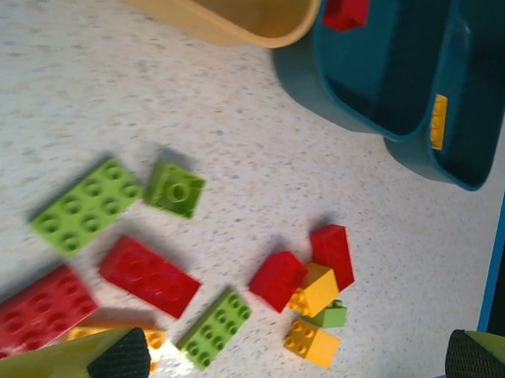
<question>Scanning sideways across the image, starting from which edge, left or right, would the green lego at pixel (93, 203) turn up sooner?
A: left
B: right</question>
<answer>A</answer>
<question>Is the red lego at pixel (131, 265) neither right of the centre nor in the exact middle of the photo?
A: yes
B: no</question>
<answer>A</answer>
